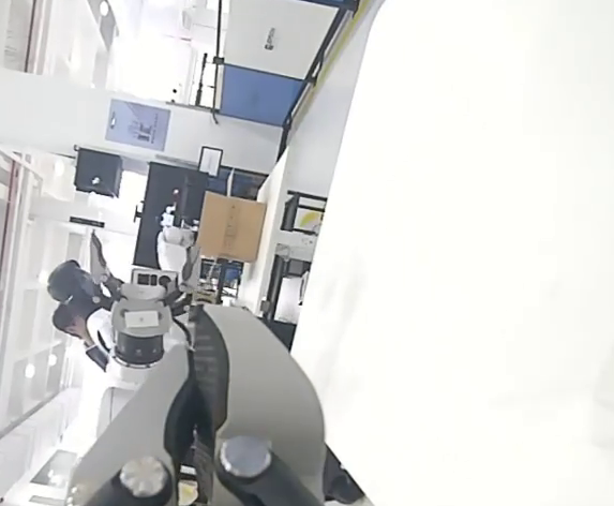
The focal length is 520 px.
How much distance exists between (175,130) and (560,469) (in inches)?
190.66

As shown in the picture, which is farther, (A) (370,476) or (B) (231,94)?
(B) (231,94)

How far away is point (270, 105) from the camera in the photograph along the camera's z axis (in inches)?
203.26

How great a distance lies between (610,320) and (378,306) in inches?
10.93

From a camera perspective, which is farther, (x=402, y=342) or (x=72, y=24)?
(x=72, y=24)

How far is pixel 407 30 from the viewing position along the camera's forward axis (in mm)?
642

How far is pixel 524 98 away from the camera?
35.8 centimetres

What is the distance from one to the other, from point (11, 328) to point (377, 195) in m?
6.38

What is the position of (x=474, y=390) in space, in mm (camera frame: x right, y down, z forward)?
(100, 86, 312)

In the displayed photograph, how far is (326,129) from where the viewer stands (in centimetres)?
377.2

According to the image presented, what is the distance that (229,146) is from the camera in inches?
201.22

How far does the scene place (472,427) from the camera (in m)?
0.30

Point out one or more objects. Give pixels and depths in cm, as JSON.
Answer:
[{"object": "white counter", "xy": [584, 132], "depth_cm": 29.5}]

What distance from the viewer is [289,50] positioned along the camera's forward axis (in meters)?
4.35

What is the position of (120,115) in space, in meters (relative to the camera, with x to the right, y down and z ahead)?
(-1.757, -1.283, 4.606)

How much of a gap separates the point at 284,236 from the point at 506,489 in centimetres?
155.6

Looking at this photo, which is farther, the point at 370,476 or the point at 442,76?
the point at 442,76

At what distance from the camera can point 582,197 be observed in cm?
28.0
